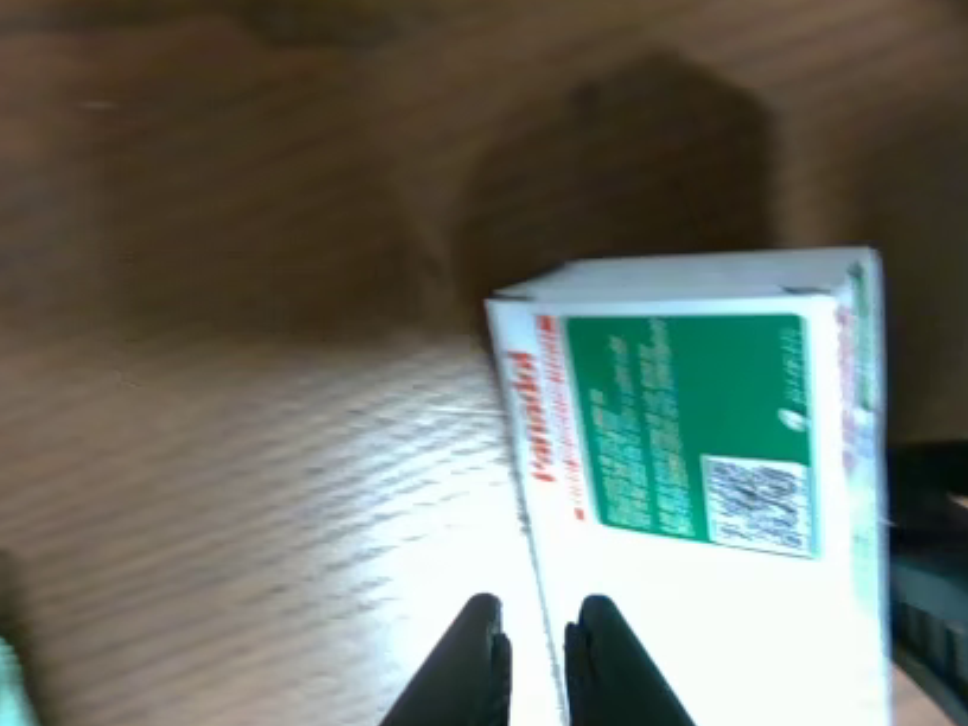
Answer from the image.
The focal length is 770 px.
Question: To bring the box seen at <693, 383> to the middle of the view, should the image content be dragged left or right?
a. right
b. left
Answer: b.

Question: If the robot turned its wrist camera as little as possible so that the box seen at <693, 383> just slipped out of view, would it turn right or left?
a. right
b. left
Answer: b.

